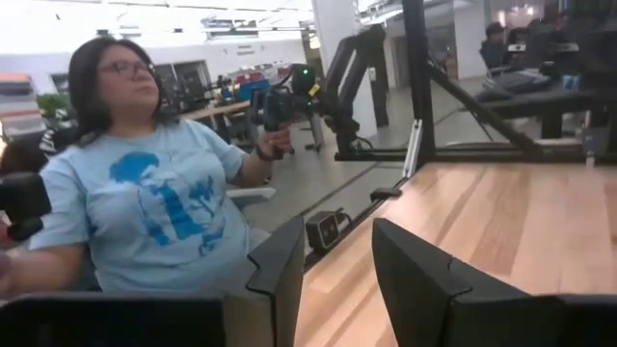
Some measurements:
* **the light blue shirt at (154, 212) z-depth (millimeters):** 600
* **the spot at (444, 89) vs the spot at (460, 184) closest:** spot at (460, 184)
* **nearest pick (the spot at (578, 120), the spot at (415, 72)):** spot at (415, 72)
